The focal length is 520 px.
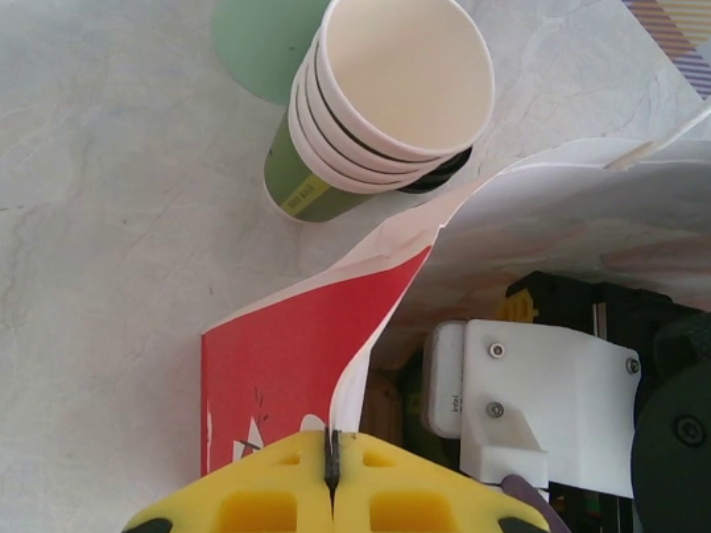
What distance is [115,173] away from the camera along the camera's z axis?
31.9 cm

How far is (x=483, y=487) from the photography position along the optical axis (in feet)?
0.236

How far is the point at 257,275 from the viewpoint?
343 mm

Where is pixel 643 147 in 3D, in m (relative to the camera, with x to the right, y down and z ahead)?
(0.072, -0.030, 0.132)

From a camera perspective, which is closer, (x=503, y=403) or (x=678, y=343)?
(x=678, y=343)

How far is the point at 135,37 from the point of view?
34.3cm

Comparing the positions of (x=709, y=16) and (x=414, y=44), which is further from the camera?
(x=709, y=16)

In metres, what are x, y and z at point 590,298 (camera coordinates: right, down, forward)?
(0.097, 0.013, 0.219)

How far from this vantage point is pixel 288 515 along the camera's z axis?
71mm

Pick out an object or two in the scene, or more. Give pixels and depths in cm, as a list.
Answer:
- mint cup [269, 15]: 29.9 cm

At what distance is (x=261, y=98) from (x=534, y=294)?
24.5 cm

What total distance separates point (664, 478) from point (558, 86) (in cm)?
46.2

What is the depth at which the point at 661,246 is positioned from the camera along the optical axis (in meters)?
0.184

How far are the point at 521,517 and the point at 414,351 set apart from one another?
0.249m

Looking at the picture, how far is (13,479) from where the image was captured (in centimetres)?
26.4

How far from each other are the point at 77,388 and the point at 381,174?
208 mm

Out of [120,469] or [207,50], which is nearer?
[120,469]

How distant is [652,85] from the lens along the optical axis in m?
0.561
